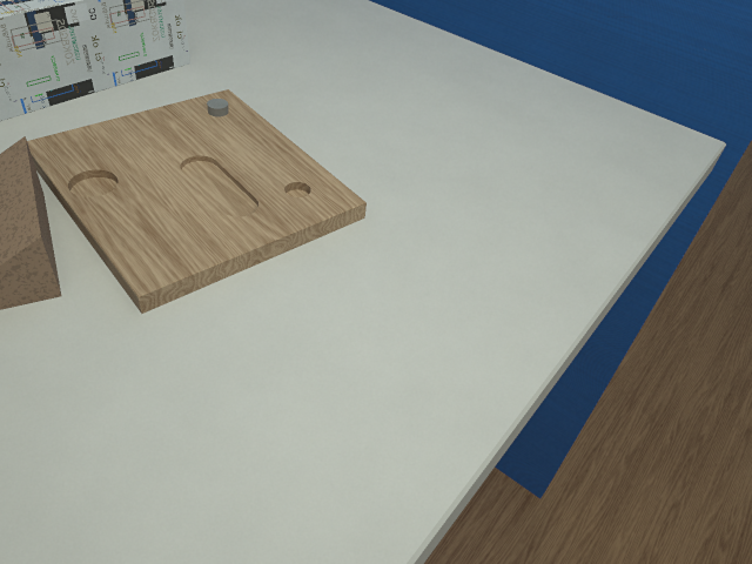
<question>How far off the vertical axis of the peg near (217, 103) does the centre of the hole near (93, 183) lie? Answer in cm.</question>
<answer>11.2</answer>
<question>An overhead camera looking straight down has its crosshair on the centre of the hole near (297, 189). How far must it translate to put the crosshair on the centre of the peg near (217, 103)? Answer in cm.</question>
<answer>10.8</answer>
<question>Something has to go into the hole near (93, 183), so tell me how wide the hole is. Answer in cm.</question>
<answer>2.8</answer>
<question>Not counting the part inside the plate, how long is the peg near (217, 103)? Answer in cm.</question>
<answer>0.6</answer>
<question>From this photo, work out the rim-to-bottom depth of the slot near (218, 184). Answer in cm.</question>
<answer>0.4</answer>
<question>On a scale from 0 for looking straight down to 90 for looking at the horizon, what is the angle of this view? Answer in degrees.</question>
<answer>46</answer>
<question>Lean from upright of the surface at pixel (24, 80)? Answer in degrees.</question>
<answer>0</answer>
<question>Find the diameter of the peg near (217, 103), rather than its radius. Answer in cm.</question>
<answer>1.5</answer>
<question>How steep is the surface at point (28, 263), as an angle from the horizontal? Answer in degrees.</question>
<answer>90</answer>
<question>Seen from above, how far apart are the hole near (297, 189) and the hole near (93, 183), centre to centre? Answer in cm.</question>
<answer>12.2</answer>
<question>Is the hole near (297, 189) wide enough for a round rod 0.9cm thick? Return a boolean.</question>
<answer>true</answer>
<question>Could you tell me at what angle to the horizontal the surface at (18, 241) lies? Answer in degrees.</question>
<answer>31</answer>
